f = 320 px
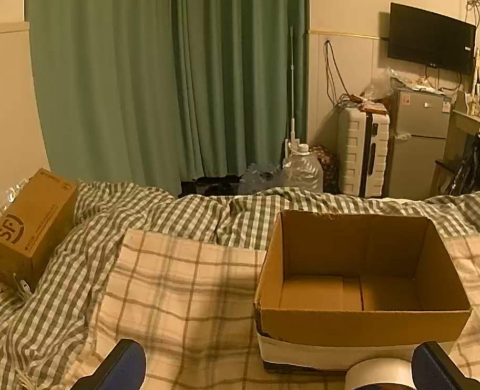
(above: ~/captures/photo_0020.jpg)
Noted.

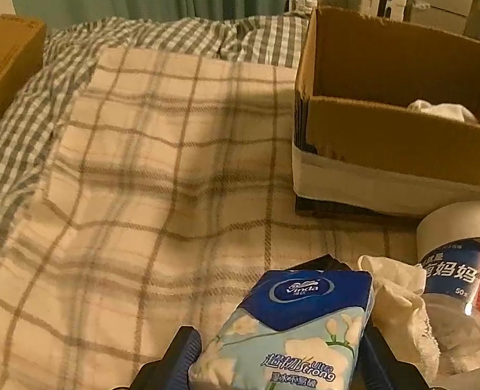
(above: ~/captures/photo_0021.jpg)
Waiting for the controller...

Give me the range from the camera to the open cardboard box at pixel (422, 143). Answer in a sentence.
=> The depth is 16.5 cm.
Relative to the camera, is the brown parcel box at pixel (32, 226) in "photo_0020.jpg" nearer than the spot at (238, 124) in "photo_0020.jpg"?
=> yes
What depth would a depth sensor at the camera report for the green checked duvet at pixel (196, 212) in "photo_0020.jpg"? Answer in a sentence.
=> The camera is 59.1 cm from the green checked duvet at pixel (196, 212) in "photo_0020.jpg".
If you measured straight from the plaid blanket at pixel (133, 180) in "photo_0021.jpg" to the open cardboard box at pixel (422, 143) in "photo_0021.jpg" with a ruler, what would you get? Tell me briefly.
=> Best guess: 22.9 cm.
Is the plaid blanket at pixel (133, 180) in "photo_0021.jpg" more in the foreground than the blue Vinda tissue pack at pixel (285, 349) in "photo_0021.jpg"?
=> no
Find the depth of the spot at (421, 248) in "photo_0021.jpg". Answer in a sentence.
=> It's about 20.3 cm away.
